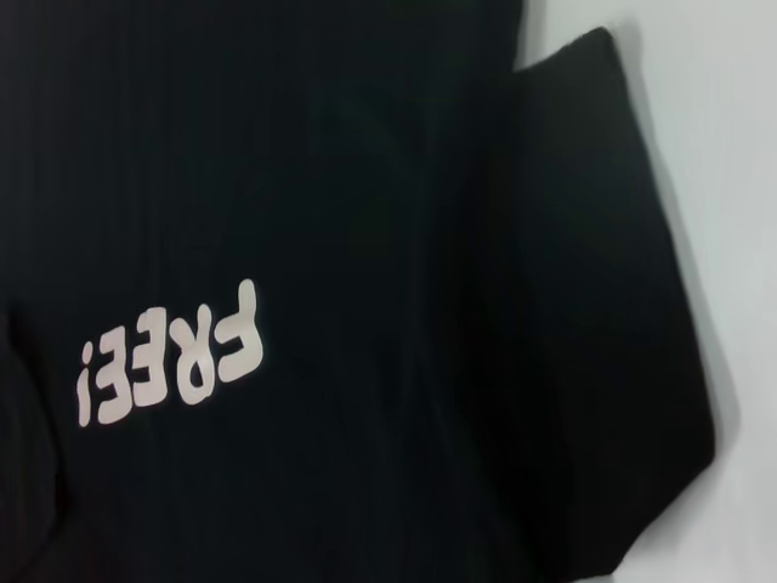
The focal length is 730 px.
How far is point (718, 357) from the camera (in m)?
0.218
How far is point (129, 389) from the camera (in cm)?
41.9
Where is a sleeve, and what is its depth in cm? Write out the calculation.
Pixel: (591, 415)
Opposite edges: (511, 84), (627, 550)
Span in pixels = √((627 - 511)² + (550 - 84)²) = 480 px
Actual span ≈ 16.3 cm
Depth = focal length · actual span / span in pixels = 730 · 16.3 / 480 = 24.8 cm
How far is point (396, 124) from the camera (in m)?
0.311
